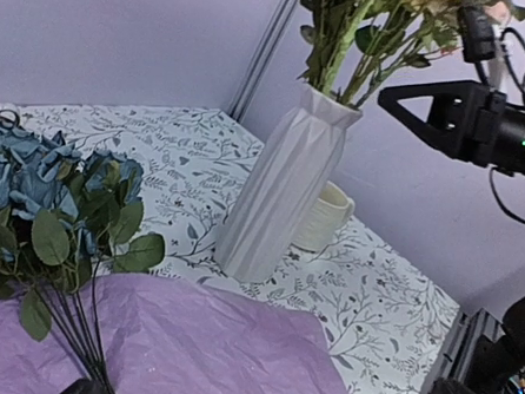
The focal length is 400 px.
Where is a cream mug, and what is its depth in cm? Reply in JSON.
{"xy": [323, 217], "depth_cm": 57.5}
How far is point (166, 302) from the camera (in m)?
0.36
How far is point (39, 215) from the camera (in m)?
0.30
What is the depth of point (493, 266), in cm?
69.2
